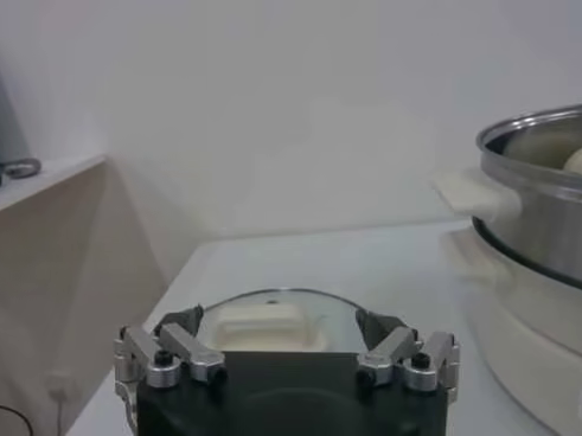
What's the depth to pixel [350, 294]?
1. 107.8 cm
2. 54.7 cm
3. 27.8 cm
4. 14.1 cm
2
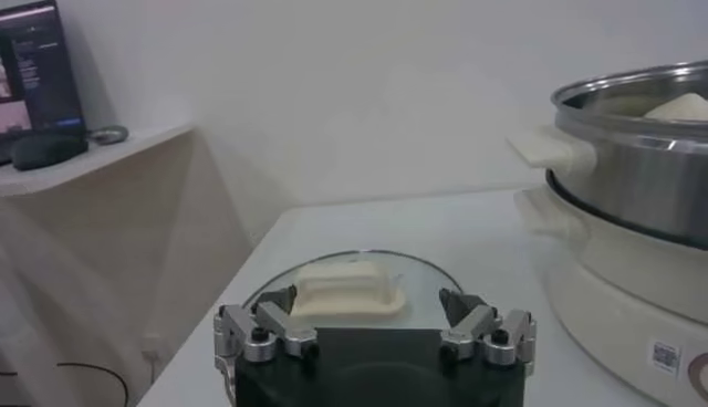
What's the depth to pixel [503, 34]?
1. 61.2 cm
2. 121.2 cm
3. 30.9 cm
1
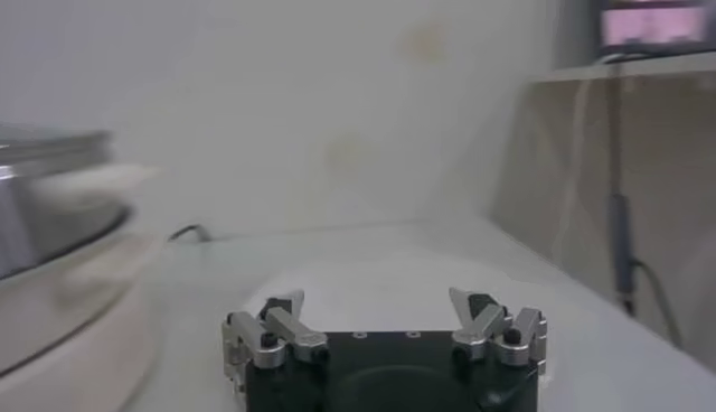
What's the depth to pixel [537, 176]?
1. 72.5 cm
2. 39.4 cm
1
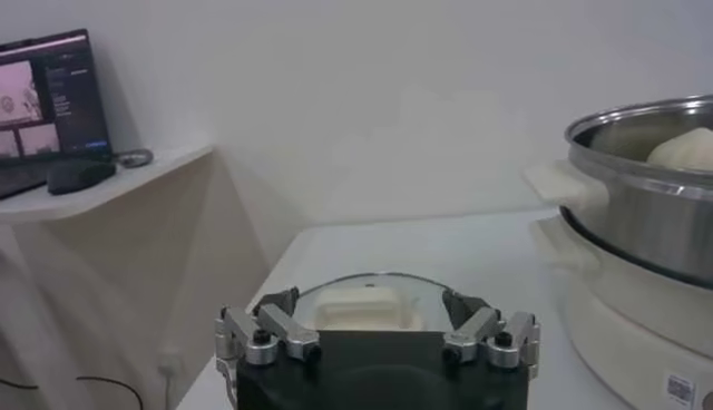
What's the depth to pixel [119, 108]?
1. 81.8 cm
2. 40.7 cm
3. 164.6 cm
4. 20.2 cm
1
